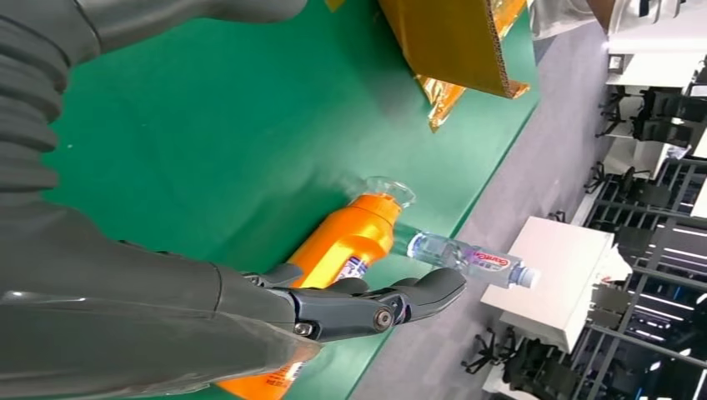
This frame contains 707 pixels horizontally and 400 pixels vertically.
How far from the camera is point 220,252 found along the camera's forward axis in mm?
304

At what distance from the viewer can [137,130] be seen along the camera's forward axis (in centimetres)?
23.5

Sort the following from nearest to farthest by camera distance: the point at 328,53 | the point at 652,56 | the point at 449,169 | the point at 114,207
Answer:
1. the point at 114,207
2. the point at 328,53
3. the point at 449,169
4. the point at 652,56

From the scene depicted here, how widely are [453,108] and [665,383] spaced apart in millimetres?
3618

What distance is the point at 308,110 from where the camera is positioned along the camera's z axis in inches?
13.27

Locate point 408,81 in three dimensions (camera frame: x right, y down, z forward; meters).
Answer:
(0.070, -0.154, 0.445)

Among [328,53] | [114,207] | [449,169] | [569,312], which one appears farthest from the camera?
[569,312]

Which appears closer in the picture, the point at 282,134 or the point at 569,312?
the point at 282,134

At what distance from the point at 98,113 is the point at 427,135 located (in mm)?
393

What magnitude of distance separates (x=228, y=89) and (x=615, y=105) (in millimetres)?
4704

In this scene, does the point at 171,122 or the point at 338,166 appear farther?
the point at 338,166

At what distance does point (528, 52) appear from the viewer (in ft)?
2.376

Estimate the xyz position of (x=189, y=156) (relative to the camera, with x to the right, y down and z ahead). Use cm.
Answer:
(-12.0, -3.6, 26.5)

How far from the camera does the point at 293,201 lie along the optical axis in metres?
0.352

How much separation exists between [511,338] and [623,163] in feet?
9.091

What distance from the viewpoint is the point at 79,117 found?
0.690 ft

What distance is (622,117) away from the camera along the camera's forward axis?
3.816 m

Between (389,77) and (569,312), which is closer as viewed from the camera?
(389,77)

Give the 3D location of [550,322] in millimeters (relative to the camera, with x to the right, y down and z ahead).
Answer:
(1288, 763, 2313)

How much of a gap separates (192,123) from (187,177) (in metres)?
0.040

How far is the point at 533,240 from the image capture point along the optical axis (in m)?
2.734

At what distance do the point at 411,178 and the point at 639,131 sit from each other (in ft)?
14.336

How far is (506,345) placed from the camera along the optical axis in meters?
2.638
